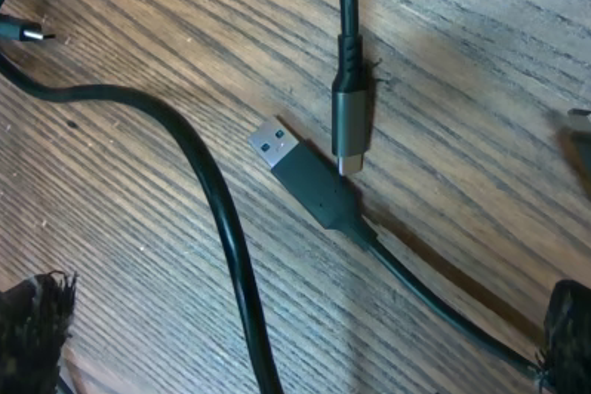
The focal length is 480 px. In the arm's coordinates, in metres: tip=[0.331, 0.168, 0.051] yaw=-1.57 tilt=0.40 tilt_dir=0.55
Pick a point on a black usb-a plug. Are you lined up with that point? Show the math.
Black usb-a plug: at (304, 171)
Spot straight below the gripper: (352, 227)
Gap right in the image ≈ -0.015 m
Gap up in the image ≈ 0.017 m
Image right, in the arm's axes = (cos(yaw), sin(yaw)) = (cos(-1.57), sin(-1.57)) = (0.001, -1.000)
Image up, in the arm's axes = (-sin(yaw), cos(yaw)) = (1.000, 0.001)
Move = gap right × image right + gap up × image up = -0.015 × (0.001, -1.000) + 0.017 × (1.000, 0.001) = (0.017, 0.015) m
New position = tip + move = (0.331, 0.168) + (0.017, 0.015) = (0.348, 0.183) m
Distance to move = √(0.017² + 0.015²) = 0.023 m
Lined up (within 0.02 m)? 0.023 ≥ 0.02, so no
